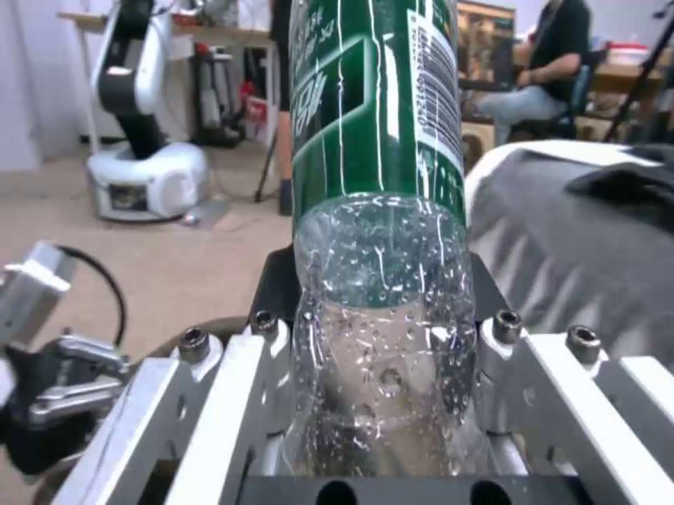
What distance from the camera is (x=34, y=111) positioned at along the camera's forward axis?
218.1cm

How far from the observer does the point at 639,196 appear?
1.313ft

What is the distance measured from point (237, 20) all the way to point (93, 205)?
1.169 meters

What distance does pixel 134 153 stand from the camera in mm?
1747

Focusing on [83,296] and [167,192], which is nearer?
[83,296]

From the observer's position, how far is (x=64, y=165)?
2.354 metres

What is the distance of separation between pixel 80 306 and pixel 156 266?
1.017 feet

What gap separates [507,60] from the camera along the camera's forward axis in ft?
6.201

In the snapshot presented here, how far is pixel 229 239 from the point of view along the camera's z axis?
1.667 metres

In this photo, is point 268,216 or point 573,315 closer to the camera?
point 573,315

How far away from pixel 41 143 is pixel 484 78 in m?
2.768

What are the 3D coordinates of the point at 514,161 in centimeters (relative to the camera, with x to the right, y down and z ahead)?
(31.7, -11.5, 61.3)

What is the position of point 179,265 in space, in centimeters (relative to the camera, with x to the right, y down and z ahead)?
(-66.4, 5.7, 144.9)

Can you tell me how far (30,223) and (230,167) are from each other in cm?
118.6

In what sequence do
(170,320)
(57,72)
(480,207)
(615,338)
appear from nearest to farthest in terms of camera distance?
(615,338), (480,207), (170,320), (57,72)

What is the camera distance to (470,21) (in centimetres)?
181.2

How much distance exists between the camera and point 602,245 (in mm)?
407

